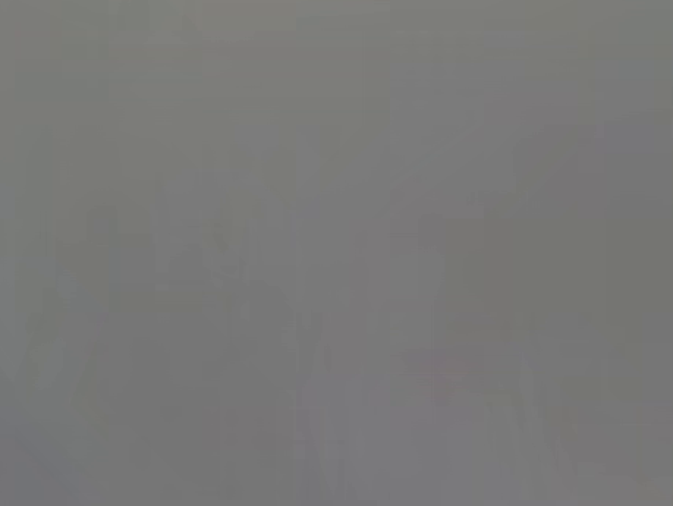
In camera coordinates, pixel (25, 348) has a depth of 377 mm.
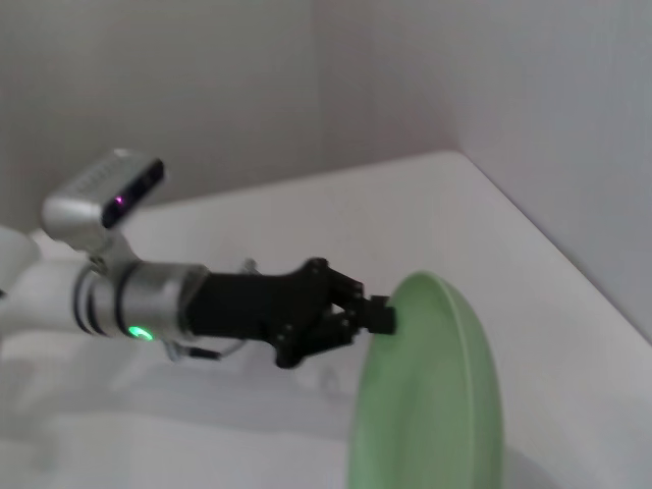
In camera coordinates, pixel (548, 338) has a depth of 569 mm.
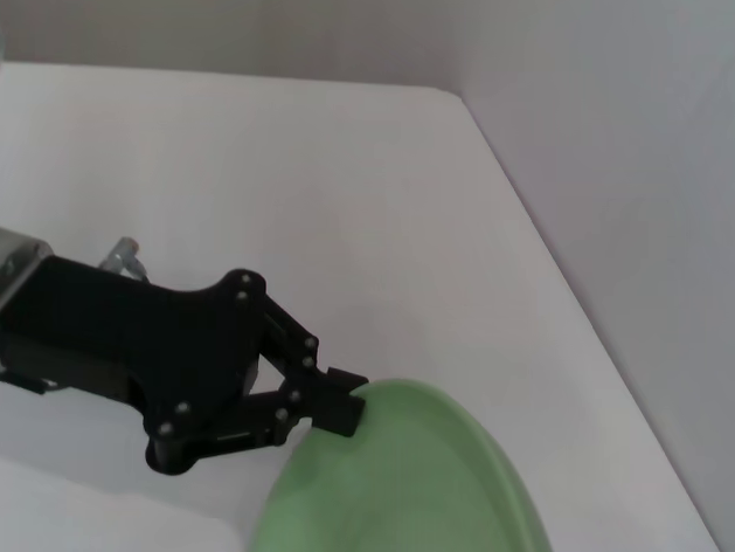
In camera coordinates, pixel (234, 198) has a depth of 549 mm.
